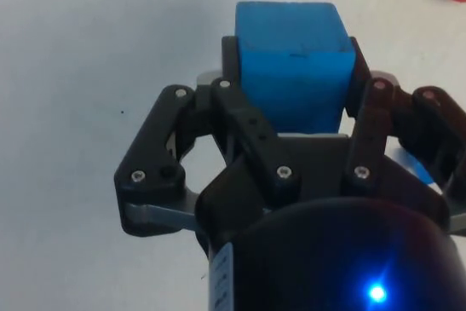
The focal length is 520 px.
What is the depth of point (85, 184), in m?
0.467
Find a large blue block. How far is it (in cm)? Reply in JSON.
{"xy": [296, 53], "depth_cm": 18.8}
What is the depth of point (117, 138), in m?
0.437
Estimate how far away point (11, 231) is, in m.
0.499
